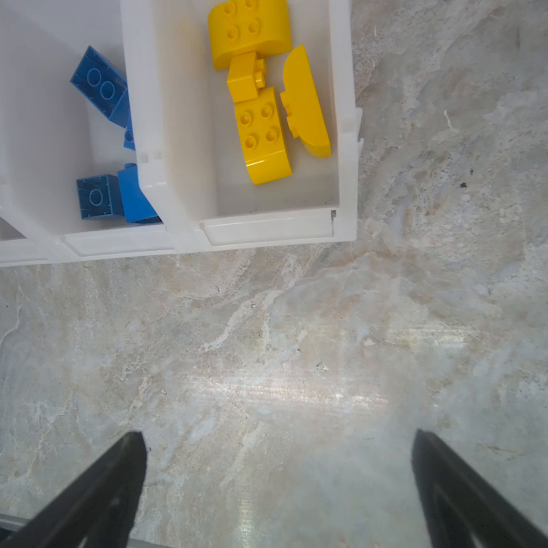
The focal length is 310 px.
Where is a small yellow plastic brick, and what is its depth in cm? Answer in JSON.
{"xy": [249, 25], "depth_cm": 21.7}
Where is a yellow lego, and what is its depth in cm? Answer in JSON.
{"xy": [300, 101], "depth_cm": 20.6}
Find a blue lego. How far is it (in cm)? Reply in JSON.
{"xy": [97, 189], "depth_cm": 26.0}
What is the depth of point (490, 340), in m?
0.23
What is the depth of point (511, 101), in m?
0.21
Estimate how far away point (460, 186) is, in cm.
22.0
